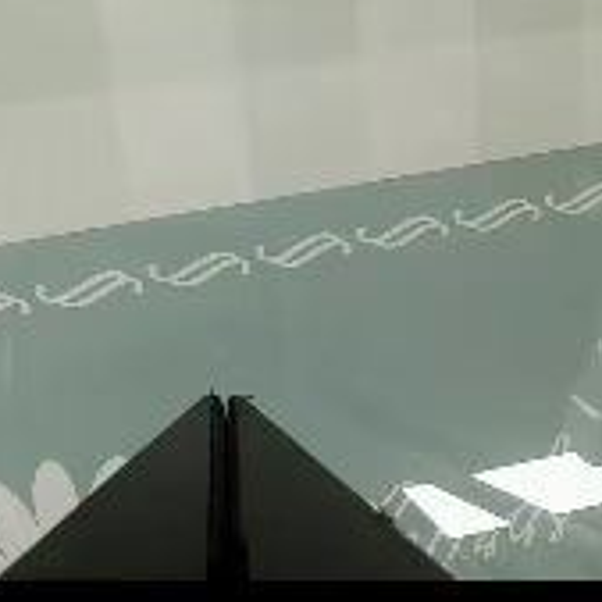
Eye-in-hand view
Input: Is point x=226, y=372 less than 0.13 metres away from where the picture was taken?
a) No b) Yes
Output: a
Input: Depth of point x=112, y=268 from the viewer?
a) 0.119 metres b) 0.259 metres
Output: b
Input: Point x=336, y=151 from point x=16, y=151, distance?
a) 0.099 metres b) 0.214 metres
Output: a
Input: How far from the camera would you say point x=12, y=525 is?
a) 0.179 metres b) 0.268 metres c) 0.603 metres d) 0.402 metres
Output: b
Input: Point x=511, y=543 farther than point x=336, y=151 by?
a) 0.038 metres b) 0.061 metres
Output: b
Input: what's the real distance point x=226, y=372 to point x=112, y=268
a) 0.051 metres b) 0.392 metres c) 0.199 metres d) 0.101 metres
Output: a
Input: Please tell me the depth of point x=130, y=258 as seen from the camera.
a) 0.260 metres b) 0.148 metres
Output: a
